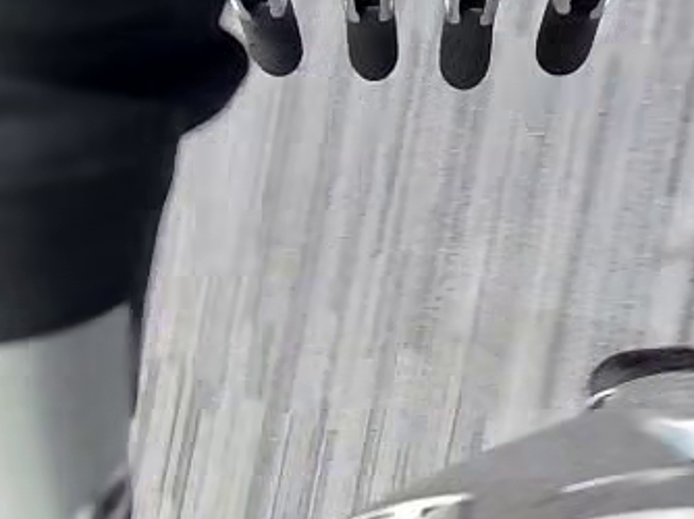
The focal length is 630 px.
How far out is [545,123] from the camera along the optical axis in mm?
604

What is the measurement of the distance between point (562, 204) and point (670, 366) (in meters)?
0.17

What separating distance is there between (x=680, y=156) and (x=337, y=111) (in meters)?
0.39

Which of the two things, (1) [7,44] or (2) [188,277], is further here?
(2) [188,277]

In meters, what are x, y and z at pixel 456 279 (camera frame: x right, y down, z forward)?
(0.116, 0.020, 0.662)

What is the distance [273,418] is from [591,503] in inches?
26.07

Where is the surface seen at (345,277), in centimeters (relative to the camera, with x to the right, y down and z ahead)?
(0.0, 2.0, 74.4)

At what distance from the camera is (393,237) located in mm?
707

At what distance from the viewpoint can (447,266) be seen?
669 millimetres

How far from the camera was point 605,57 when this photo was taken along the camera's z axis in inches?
22.48

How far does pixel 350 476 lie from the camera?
74.2cm

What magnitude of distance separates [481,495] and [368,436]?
0.56 meters

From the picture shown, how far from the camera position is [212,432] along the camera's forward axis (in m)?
0.86

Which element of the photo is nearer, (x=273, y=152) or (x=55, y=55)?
(x=55, y=55)

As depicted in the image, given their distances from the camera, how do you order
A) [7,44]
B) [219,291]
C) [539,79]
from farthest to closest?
[219,291], [539,79], [7,44]

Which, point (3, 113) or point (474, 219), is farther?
point (474, 219)

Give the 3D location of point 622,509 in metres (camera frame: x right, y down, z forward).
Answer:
(0.074, 0.067, 0.172)

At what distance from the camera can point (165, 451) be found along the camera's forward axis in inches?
36.00

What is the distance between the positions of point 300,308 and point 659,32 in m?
0.49

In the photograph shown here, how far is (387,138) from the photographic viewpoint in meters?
0.71

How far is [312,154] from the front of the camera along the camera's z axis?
77.2 cm

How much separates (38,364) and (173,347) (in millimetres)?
875

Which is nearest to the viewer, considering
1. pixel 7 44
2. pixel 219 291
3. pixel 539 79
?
pixel 7 44
